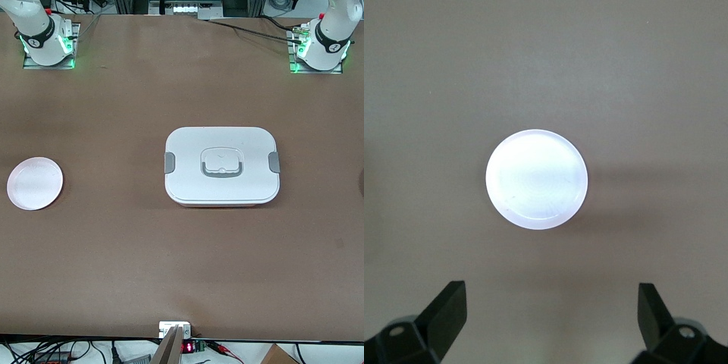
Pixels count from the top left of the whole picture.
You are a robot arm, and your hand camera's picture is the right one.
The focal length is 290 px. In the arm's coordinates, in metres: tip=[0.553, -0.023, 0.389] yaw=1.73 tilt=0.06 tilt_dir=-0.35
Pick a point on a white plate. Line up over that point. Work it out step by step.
White plate: pixel (536, 178)
Going straight down, the gripper lands at: (573, 179)
Offset right in the picture ≈ -0.067 m
Offset up in the picture ≈ 0.003 m
Picture right, in the arm's axes = (cos(yaw), sin(yaw)) = (cos(1.73), sin(1.73)) = (-0.159, 0.987)
Picture up, in the arm's axes = (-sin(yaw), cos(yaw)) = (-0.987, -0.159)
Move = offset right * picture right + offset up * picture up = -0.067 * (-0.159, 0.987) + 0.003 * (-0.987, -0.159) = (0.008, -0.067) m
New position = tip + move = (0.553, -0.023) + (0.008, -0.067) = (0.561, -0.090) m
Length of the move = sqrt(0.008^2 + (-0.067)^2) = 0.067 m
Lined up before moving (within 0.02 m)? 0.067 >= 0.02, so no
